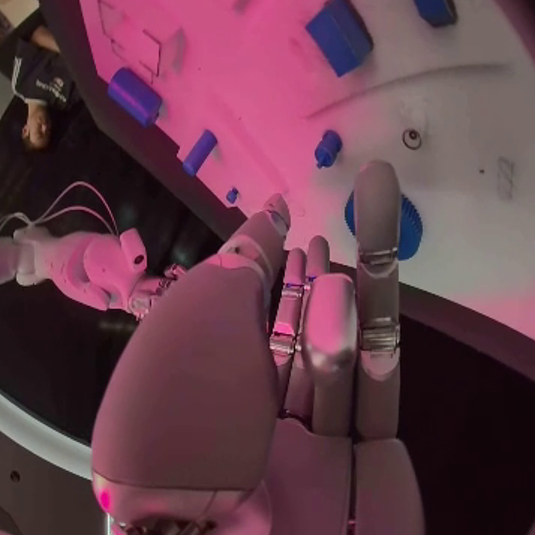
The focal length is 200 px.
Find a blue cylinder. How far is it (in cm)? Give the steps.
Pixel: (195, 158)
Edges: (187, 171), (212, 134)
Size in pixels = √((212 − 187)² + (171 − 134)²) = 45 px
Real size ≈ 3.8 cm
Distance from the camera = focal length × real size / size in pixels = 200 × 3.8 / 45 = 16.9 cm
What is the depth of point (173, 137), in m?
0.24
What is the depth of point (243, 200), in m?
0.26
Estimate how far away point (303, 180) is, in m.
0.17
